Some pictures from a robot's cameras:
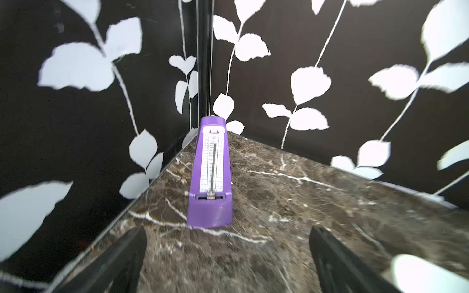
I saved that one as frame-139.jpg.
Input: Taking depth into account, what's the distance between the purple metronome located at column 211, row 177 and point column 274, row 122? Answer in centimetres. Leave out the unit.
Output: 32.4
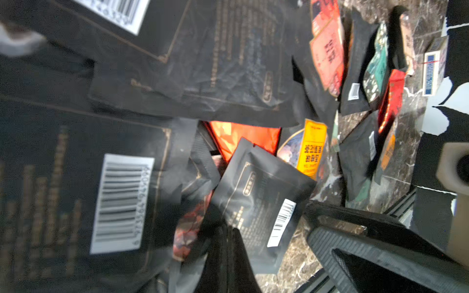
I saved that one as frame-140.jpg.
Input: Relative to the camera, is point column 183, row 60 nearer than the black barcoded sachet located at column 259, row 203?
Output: yes
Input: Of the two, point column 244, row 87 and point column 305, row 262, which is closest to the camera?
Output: point column 244, row 87
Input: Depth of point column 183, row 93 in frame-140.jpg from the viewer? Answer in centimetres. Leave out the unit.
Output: 6.9
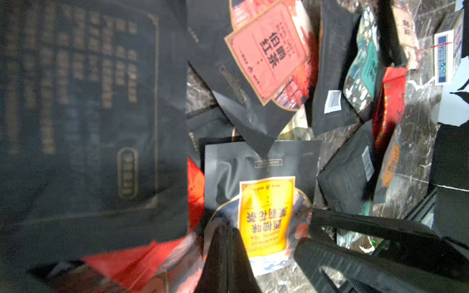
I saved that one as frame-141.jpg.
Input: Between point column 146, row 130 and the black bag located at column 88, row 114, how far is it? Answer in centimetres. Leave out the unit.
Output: 1.8
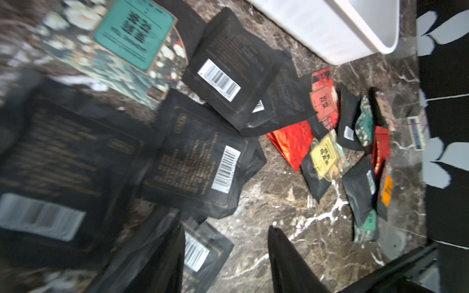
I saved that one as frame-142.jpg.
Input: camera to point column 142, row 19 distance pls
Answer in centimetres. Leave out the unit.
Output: 11.6
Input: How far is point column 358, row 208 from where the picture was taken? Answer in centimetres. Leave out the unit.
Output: 25.2
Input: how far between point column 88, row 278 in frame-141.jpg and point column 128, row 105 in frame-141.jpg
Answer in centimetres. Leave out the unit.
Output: 6.6
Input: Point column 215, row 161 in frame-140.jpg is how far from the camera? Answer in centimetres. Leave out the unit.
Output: 9.4
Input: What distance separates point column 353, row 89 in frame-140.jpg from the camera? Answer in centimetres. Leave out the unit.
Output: 17.8
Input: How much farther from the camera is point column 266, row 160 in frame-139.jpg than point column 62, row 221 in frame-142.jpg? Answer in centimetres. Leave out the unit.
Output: 39.7
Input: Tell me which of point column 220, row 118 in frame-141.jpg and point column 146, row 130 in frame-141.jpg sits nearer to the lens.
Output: point column 146, row 130 in frame-141.jpg
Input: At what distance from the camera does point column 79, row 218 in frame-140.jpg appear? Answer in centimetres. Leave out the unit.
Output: 6.1
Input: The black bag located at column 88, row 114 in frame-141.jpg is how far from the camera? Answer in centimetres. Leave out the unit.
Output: 5.7
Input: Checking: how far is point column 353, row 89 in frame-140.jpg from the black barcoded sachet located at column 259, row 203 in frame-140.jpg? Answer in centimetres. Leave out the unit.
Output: 16.3
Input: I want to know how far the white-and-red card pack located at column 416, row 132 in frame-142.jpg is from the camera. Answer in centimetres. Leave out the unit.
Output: 40.0
